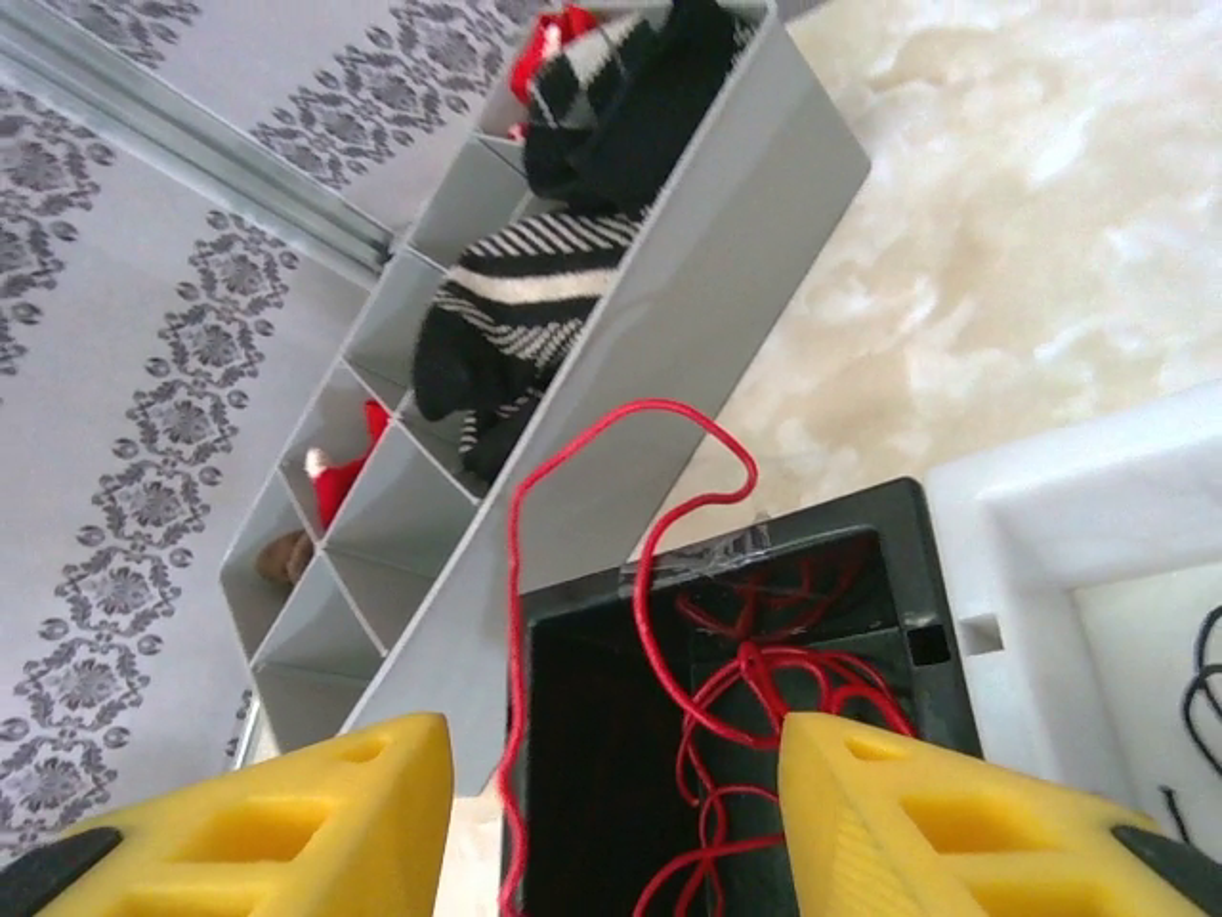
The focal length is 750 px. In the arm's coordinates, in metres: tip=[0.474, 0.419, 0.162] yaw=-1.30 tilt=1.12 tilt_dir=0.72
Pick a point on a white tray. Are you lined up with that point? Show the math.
White tray: pixel (1089, 497)
Spot straight below the gripper: (992, 806)
Gap right in the image ~ 0.050 m
Gap up in the image ~ 0.045 m
Image right, in the arm's axes = (cos(yaw), sin(yaw)) = (cos(-1.30), sin(-1.30)) = (0.267, -0.964)
Image up, in the arm's axes = (-sin(yaw), cos(yaw)) = (0.964, 0.267)
Move = gap right * image right + gap up * image up = 0.050 * (0.267, -0.964) + 0.045 * (0.964, 0.267) = (0.057, -0.036) m
New position = tip + move = (0.474, 0.419) + (0.057, -0.036) = (0.531, 0.383) m
Length of the move = sqrt(0.057**2 + (-0.036)**2) = 0.067 m
Lined up (within 0.02 m)? 0.067 >= 0.02, so no
